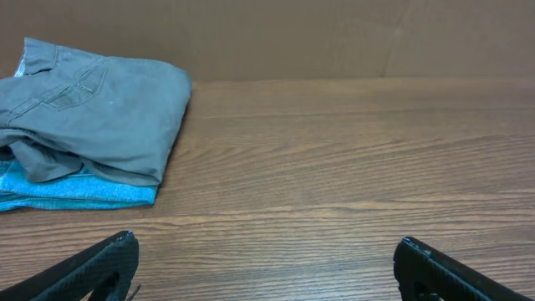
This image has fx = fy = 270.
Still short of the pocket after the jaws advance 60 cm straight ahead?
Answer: Nope
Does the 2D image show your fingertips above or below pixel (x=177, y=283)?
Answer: In the 2D image, the fingertips are above pixel (x=177, y=283).
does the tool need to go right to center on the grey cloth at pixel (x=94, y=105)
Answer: Nope
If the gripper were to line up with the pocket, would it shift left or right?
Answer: Left, no doubt.
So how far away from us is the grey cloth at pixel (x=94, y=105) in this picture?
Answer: Around 33.3 cm.
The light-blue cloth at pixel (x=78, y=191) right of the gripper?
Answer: Nope
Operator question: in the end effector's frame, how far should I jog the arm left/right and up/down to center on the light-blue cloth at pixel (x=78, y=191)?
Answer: It's 20.3 cm left and 9.4 cm down.
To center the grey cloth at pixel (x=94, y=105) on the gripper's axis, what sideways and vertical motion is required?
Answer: It's 21.5 cm left and 2.4 cm down.
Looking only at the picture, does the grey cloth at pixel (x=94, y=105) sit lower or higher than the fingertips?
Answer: The grey cloth at pixel (x=94, y=105) is higher in the picture.
